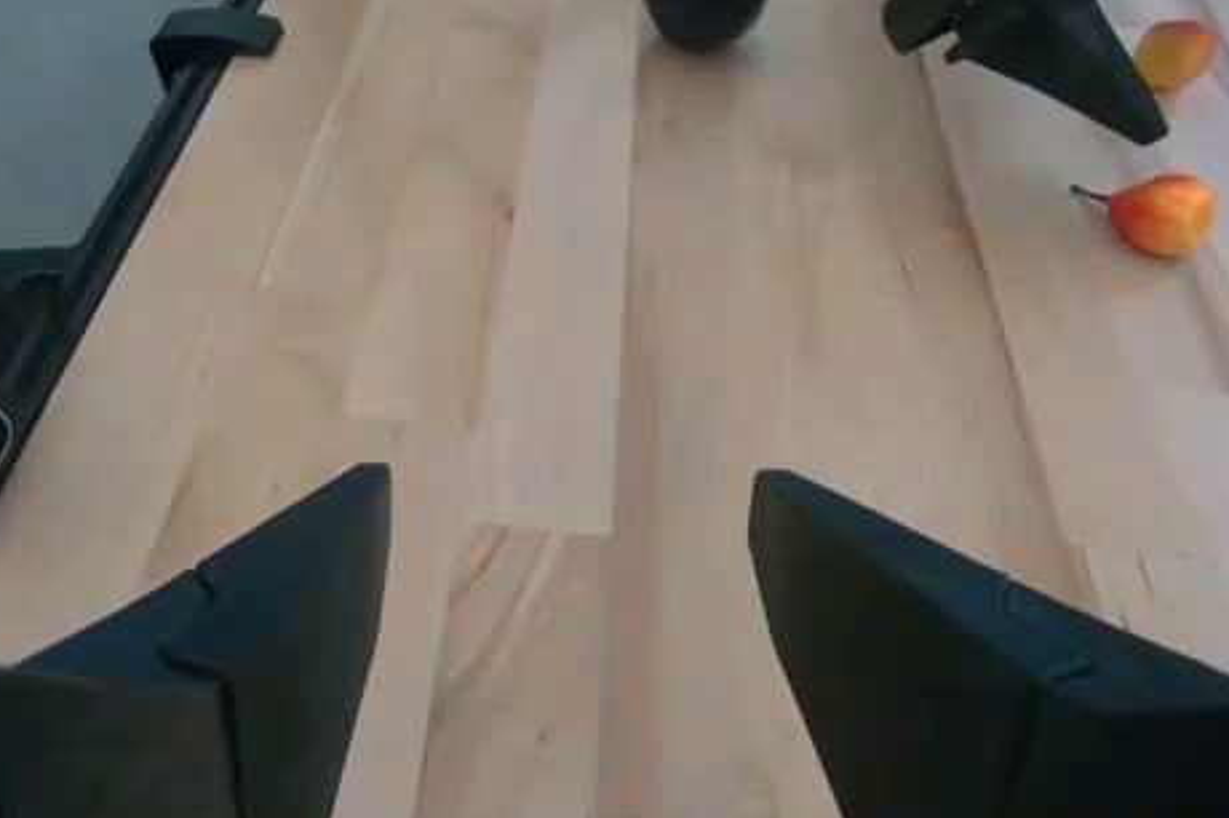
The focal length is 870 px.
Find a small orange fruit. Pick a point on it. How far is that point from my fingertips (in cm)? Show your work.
Where the fingertips would meet: at (590, 500), depth ≈ 10.9 cm
Small orange fruit: at (1182, 41), depth ≈ 39.1 cm
Ahead = object depth − fingertip depth = 39.1 − 10.9 = 28.2 cm
Right of the fingertips ≈ 29.7 cm
Down from the fingertips ≈ -16.0 cm
Straight-line distance = √(ahead² + right² + down²) = √(28.2² + 29.7² + (-16.0)²) = 44.0 cm
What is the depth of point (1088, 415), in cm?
29.4
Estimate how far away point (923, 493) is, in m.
0.276
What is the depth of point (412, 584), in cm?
25.8
